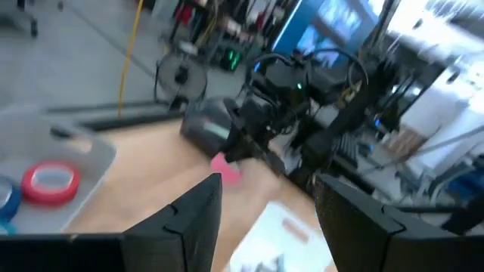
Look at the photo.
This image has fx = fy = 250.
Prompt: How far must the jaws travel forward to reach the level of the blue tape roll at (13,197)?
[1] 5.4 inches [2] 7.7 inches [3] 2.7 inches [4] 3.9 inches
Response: [1] 5.4 inches

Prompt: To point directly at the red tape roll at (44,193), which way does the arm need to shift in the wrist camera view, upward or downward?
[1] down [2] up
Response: [1] down

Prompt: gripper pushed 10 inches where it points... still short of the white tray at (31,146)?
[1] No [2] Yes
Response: [1] No

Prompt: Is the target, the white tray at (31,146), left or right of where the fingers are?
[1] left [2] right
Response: [1] left

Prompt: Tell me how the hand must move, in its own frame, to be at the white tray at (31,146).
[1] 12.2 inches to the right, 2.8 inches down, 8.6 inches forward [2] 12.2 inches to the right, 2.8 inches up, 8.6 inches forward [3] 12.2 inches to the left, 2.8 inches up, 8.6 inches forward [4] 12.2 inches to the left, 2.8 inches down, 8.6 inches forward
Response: [4] 12.2 inches to the left, 2.8 inches down, 8.6 inches forward

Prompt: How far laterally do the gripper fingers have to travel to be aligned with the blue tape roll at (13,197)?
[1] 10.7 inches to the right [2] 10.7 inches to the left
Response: [2] 10.7 inches to the left

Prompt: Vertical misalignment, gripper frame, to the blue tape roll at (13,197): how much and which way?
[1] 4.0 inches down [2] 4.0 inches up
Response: [1] 4.0 inches down

